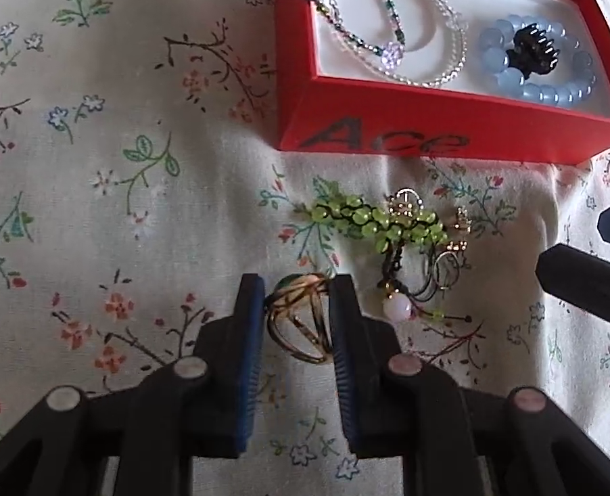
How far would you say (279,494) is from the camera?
135 millimetres

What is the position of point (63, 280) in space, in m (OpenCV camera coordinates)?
(-0.084, 0.014, 0.129)

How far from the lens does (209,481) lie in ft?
0.427

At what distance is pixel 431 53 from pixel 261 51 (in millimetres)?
73

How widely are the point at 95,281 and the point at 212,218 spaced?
4.9cm

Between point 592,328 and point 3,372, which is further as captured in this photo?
point 592,328

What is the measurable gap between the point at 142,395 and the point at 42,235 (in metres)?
0.089

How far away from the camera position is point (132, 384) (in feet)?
0.427

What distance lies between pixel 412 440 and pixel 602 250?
20.8 centimetres

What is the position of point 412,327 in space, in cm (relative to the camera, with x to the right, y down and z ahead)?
(4.4, 3.4, 16.7)

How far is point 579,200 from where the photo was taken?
0.205m

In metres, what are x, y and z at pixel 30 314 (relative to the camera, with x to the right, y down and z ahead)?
(-0.095, 0.027, 0.122)

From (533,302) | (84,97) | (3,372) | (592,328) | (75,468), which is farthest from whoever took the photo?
(592,328)

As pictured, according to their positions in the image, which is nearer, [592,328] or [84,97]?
[84,97]

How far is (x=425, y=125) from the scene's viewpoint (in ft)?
0.474

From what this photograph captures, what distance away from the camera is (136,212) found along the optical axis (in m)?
0.142

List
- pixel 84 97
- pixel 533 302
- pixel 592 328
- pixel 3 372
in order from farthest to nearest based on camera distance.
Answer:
pixel 592 328
pixel 533 302
pixel 84 97
pixel 3 372

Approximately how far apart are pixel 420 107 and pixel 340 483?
0.139 m

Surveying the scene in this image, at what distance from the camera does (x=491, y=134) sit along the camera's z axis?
0.155 meters

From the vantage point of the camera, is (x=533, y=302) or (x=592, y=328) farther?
(x=592, y=328)

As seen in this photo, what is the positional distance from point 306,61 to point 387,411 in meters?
0.096

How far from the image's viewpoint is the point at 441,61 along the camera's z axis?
0.150m

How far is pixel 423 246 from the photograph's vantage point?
17.6 cm
